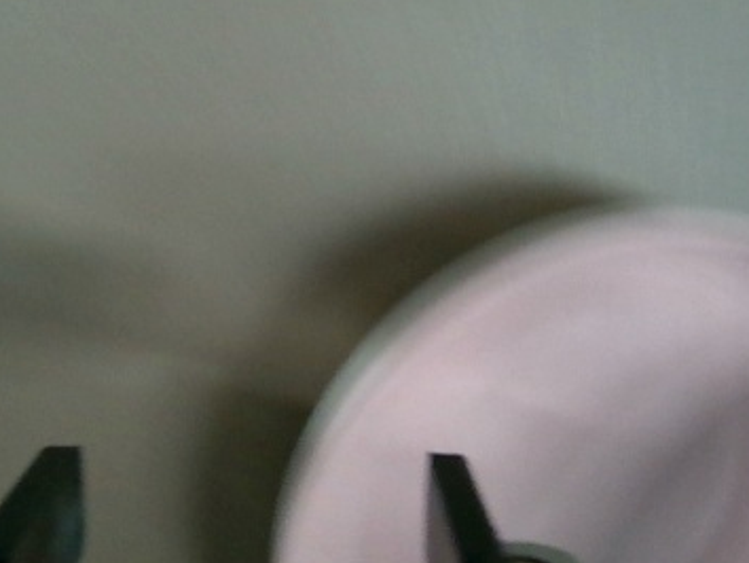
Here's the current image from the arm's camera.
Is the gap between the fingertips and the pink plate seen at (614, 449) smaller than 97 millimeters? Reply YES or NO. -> NO
